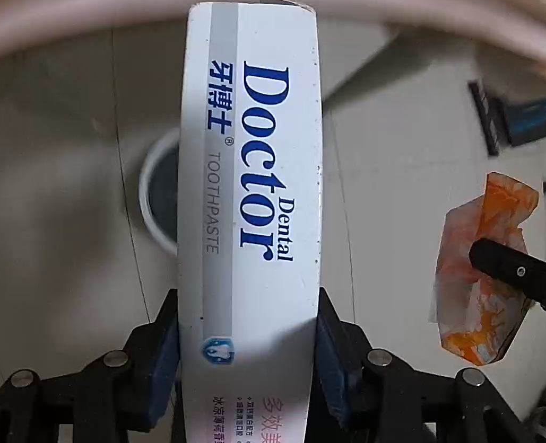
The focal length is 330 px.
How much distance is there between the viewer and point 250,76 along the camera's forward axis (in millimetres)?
90

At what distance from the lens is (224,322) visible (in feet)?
0.310

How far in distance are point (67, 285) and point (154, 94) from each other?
1.892 feet

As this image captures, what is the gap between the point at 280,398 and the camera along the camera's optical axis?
0.099 metres

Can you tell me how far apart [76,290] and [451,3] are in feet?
3.127

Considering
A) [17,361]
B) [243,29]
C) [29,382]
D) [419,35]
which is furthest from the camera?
[17,361]

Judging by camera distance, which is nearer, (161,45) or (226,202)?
(226,202)

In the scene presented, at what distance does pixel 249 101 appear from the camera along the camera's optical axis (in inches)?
3.57

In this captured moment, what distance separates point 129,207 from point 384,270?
2.483 feet

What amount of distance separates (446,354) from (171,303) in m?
1.283

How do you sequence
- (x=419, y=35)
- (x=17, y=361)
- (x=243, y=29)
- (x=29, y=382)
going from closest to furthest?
(x=29, y=382) → (x=243, y=29) → (x=419, y=35) → (x=17, y=361)

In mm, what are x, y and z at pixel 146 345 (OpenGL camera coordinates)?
(-35, -35, -82)

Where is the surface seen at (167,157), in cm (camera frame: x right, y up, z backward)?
(-19.7, 12.0, -58.0)

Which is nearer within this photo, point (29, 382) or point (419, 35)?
point (29, 382)

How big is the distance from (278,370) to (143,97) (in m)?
0.847

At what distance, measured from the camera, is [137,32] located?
0.755 meters

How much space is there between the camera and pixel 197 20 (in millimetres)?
85

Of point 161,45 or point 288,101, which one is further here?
point 161,45

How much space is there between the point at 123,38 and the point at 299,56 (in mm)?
911

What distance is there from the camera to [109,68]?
0.746 meters

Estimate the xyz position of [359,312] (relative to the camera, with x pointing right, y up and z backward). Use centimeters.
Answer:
(26.6, -27.8, -94.3)

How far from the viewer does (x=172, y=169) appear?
2.042 ft

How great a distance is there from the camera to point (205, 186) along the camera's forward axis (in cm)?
9.1
